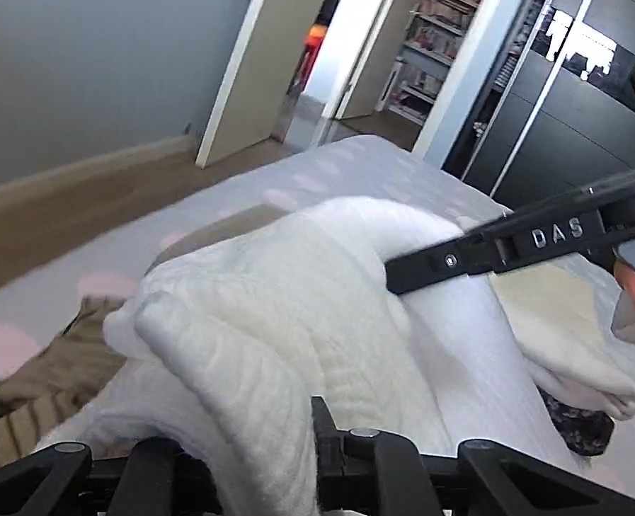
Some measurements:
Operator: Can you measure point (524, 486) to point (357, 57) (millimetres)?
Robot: 3922mm
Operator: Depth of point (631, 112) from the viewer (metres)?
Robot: 2.163m
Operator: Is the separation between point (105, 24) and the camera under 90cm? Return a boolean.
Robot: false
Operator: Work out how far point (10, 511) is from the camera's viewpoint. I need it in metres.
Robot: 0.071m
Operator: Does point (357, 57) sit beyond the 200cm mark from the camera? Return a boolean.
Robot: true
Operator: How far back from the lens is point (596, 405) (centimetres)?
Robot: 42.8cm
